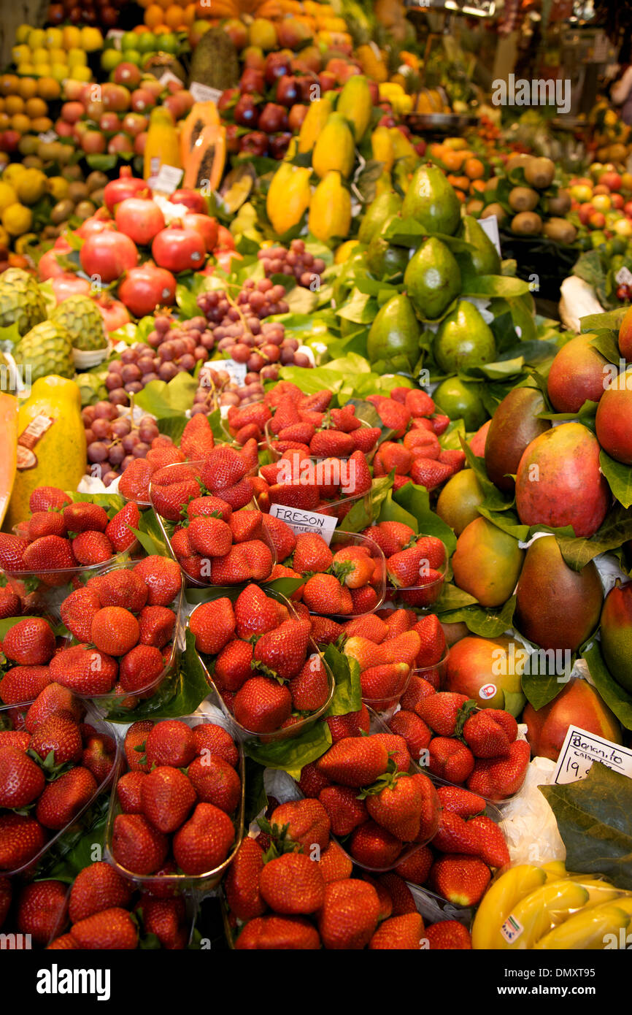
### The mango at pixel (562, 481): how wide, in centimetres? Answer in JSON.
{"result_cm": 9.8}

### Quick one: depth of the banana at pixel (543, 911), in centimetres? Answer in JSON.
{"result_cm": 66.6}

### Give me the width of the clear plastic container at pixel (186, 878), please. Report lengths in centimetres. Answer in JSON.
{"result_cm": 13.3}

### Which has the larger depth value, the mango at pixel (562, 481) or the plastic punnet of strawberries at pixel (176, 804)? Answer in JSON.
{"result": "mango"}

